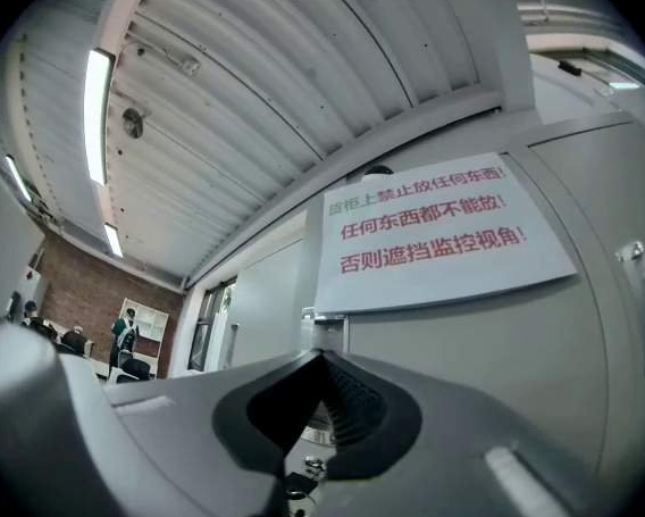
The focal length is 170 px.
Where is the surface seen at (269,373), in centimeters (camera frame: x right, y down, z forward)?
(-2.6, 5.6, 7.3)

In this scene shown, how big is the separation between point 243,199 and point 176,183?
0.75 m

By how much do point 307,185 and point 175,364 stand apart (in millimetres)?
3902

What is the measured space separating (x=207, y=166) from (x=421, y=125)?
162.3 cm

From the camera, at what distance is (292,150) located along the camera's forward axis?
3.801 feet

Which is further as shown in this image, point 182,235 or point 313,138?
point 182,235

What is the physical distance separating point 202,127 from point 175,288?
13.167 feet

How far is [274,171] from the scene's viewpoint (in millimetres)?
1326

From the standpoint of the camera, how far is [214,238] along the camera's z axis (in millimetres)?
2192

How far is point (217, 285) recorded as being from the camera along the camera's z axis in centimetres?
303.0

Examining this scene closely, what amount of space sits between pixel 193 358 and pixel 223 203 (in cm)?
303.9

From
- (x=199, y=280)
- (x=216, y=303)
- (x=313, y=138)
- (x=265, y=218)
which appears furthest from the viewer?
(x=199, y=280)

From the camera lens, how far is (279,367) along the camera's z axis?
7.9 cm

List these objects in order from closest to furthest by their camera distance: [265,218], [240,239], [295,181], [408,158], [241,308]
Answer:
[241,308], [408,158], [295,181], [265,218], [240,239]

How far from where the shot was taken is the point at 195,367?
2.38 m

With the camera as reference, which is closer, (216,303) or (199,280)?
(216,303)

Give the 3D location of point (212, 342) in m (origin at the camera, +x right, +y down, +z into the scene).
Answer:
(-1.730, 1.304, 2.266)

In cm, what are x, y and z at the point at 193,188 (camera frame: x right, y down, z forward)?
(-129.0, -71.9, 143.7)

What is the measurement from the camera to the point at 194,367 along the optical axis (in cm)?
240.8

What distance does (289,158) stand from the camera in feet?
3.99

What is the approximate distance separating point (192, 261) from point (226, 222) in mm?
1790

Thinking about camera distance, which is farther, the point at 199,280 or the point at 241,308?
the point at 199,280

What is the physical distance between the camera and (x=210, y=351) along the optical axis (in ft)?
7.22
